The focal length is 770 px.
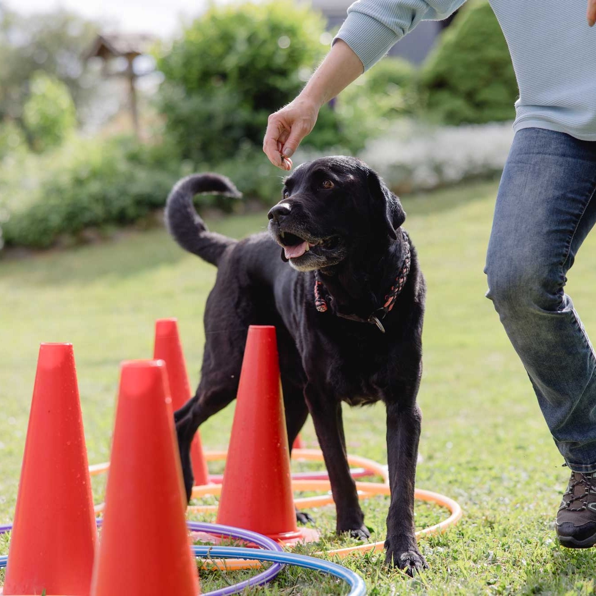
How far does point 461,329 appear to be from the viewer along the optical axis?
9.70 meters

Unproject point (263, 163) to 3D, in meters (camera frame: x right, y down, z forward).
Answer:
(-0.69, -2.69, 15.34)

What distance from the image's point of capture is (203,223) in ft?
14.3

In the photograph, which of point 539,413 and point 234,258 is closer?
point 234,258

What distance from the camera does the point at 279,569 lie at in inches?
107

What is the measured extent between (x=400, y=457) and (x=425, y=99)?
688 inches

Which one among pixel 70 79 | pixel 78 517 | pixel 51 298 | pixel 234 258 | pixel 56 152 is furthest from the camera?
pixel 70 79

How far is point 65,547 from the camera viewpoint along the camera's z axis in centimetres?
264

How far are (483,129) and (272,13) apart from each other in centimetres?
540

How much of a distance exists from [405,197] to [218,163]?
3.93m

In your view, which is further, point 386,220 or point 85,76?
point 85,76

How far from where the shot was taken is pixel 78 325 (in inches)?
433

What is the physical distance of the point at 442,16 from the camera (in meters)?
3.10

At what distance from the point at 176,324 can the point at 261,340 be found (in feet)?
4.08

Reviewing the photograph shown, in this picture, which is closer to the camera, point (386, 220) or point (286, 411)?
point (386, 220)

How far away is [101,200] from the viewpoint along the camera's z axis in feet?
50.6

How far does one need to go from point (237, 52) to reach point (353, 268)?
44.7 ft

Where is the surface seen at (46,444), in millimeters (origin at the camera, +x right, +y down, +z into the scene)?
(-881, 513, 2684)

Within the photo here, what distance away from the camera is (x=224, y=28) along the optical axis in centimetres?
1625

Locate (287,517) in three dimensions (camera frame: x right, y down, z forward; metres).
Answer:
(-0.05, 0.98, 3.43)

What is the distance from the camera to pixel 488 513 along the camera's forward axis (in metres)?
3.61

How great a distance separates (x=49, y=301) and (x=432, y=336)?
6.56 meters

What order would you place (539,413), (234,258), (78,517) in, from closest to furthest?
1. (78,517)
2. (234,258)
3. (539,413)
